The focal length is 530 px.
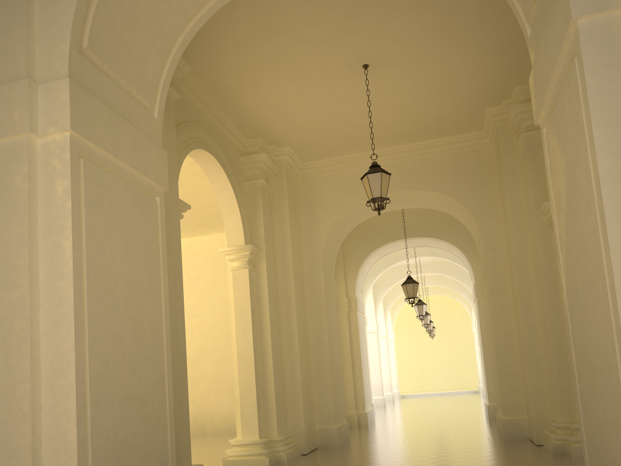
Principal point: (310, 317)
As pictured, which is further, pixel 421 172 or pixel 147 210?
pixel 421 172

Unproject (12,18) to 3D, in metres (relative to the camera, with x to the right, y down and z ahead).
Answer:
(-2.37, -2.37, 4.22)

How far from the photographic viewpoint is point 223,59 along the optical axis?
8.29 metres

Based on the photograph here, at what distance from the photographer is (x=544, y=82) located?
406 centimetres

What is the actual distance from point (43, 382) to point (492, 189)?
10.2 meters

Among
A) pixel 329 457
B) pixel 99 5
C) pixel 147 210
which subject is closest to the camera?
pixel 99 5

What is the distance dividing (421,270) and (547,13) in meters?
21.8

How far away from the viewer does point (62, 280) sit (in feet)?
13.1

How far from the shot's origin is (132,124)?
4986 millimetres

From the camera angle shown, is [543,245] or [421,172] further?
[421,172]

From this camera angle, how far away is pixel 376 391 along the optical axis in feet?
82.7

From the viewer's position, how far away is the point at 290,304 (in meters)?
11.4

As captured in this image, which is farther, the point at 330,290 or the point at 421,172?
the point at 330,290

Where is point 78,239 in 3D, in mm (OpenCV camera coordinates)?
(-1777, -600, 4068)

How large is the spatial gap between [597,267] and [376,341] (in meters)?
22.2

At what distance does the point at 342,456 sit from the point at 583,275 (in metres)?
7.47

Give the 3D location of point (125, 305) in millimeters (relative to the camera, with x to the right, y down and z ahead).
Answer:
(-1594, -106, 4585)

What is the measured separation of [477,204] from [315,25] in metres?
5.58

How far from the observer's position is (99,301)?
4.24 meters

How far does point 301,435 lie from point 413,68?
23.8 ft

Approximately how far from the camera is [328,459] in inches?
402

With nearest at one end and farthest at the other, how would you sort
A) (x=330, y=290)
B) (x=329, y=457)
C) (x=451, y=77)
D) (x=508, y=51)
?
(x=508, y=51), (x=451, y=77), (x=329, y=457), (x=330, y=290)

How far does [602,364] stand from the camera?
3.44 m
